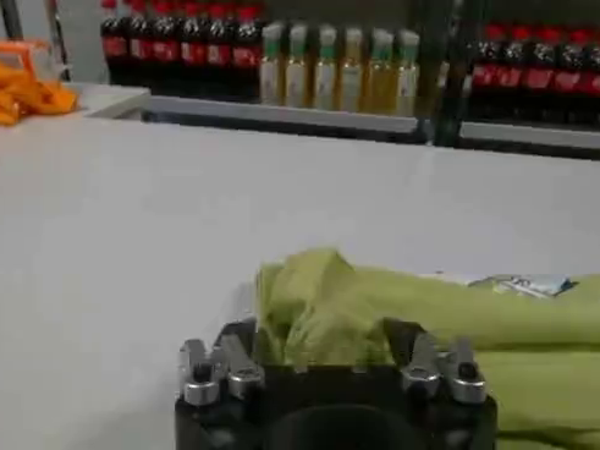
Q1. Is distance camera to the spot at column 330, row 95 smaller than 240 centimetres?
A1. yes

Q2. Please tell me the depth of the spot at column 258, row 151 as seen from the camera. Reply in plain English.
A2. The spot at column 258, row 151 appears at a camera distance of 53 centimetres.

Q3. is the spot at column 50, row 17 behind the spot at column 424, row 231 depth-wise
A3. yes

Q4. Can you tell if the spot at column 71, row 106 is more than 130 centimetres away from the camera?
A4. no

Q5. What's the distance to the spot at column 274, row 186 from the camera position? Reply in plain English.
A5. From the viewpoint of this photo, the spot at column 274, row 186 is 43 centimetres away.

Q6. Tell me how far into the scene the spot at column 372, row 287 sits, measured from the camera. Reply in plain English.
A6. The spot at column 372, row 287 sits 25 centimetres from the camera.

